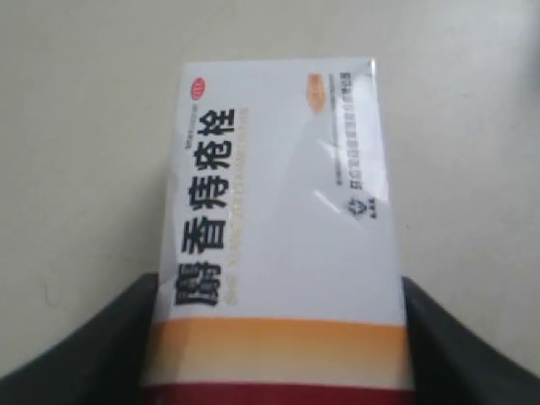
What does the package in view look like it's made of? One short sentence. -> It looks like thin printed cardboard.
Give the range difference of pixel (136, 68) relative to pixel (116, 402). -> 110 millimetres
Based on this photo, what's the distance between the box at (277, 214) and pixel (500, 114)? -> 108 millimetres
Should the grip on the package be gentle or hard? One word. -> Gentle
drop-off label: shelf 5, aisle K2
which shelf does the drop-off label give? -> shelf 5
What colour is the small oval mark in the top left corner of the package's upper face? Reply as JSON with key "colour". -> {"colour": "red"}
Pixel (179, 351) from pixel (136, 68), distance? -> 142 millimetres
